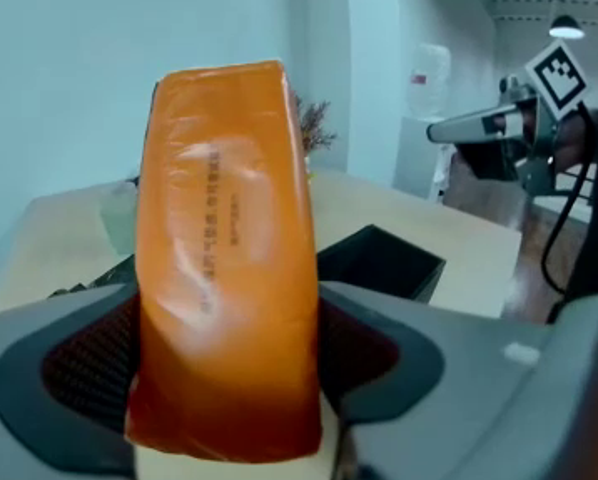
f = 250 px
How far is the surface at (x=333, y=126) to the orange pack near (x=224, y=263), in centimeters?
Answer: The surface at (x=333, y=126) and the orange pack near (x=224, y=263) sit about 127.6 centimetres from each other.
Which is nearest the camera out of the surface at (x=52, y=111) and the surface at (x=231, y=186)?
Answer: Looking at the surface at (x=52, y=111) and the surface at (x=231, y=186), what sits nearer the lens is the surface at (x=231, y=186).
Is the surface at (x=286, y=51) nearer to the camera than the surface at (x=196, y=174), or the other way round?
Answer: Between the surface at (x=196, y=174) and the surface at (x=286, y=51), the lens is nearest to the surface at (x=196, y=174).
